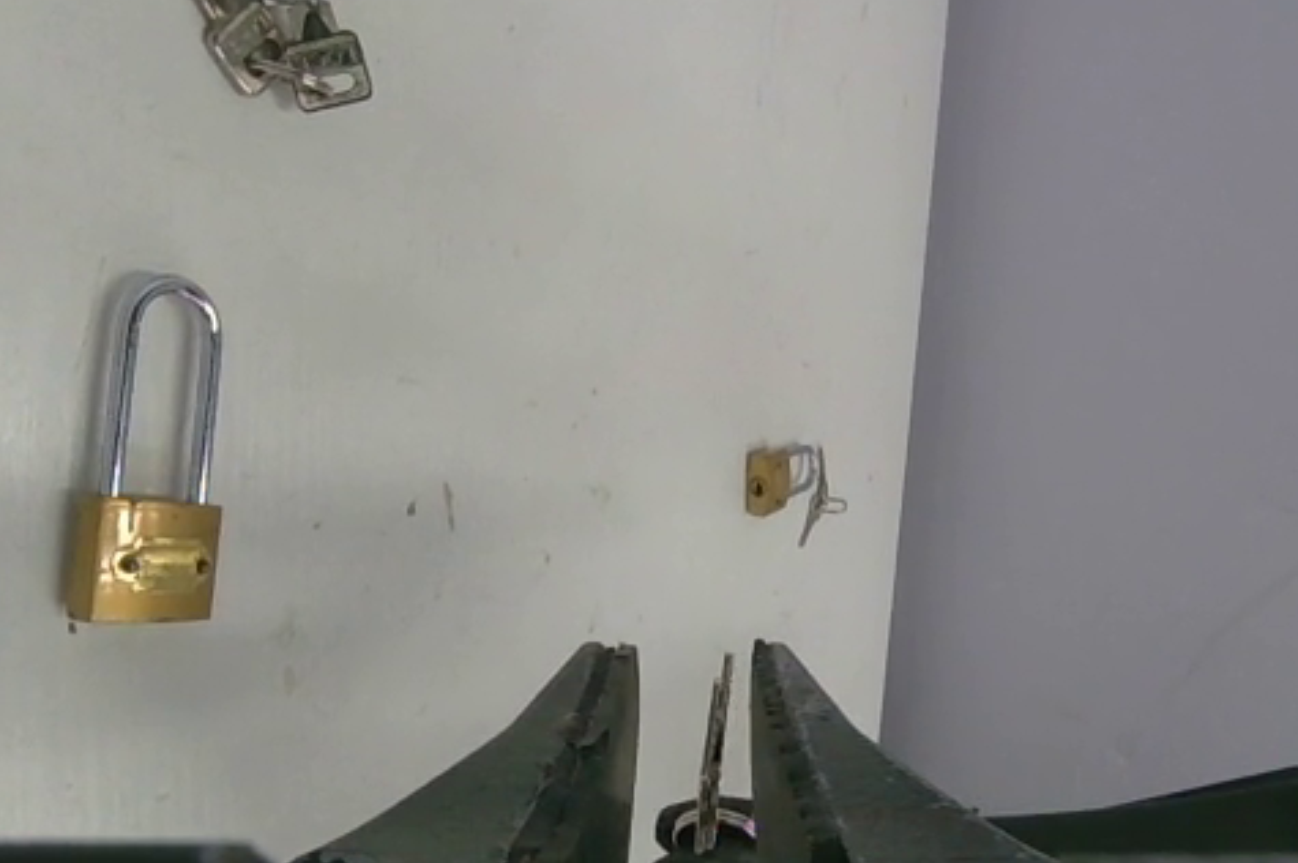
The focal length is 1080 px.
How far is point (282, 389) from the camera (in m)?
0.26
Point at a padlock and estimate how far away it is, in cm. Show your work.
Pixel: (146, 550)
Edge pixels: (137, 621), (172, 276)
Size in the image = sqrt((172 - 137)**2 + (621 - 276)**2) = 347 px
True size ~ 7.3 cm
Distance from the camera = focal length * true size / size in the image = 1080 * 7.3 / 347 = 22.7 cm
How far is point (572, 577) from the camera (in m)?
0.39
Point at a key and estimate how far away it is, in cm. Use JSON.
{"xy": [241, 34], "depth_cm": 23.3}
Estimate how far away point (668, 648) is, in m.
0.46
